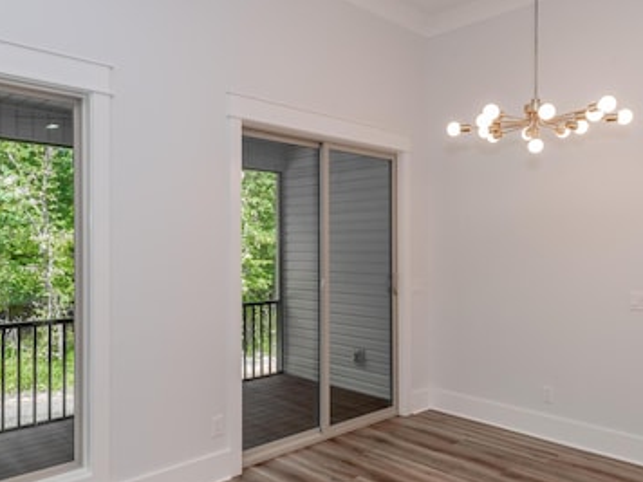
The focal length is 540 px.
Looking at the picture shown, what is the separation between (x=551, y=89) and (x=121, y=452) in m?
3.88

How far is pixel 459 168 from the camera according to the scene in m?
4.77

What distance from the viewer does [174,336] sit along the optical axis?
322cm

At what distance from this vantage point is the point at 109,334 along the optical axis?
2939mm

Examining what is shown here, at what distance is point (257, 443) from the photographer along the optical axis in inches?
149

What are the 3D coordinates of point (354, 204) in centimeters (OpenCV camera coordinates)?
(28, -29, 453)

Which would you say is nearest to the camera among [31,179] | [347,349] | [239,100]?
[31,179]

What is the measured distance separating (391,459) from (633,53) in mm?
3289

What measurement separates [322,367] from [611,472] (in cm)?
211

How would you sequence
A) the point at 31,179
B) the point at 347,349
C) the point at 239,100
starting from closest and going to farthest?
the point at 31,179 → the point at 239,100 → the point at 347,349

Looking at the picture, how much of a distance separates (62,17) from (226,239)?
4.90ft

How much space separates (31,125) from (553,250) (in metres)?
3.60

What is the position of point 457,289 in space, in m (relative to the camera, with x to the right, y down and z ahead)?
(1.20, 0.44, 4.77)

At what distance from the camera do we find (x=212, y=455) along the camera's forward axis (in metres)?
3.39

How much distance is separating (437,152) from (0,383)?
3.77 meters

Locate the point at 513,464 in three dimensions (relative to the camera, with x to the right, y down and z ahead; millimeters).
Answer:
(1323, 1542, 3654)

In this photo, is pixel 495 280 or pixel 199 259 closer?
pixel 199 259

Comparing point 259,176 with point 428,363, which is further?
point 428,363

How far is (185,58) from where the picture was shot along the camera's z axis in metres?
3.35

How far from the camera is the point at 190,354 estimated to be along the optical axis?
130 inches

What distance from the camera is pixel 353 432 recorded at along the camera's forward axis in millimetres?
4334

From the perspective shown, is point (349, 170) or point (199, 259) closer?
point (199, 259)

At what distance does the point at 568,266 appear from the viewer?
13.4 ft
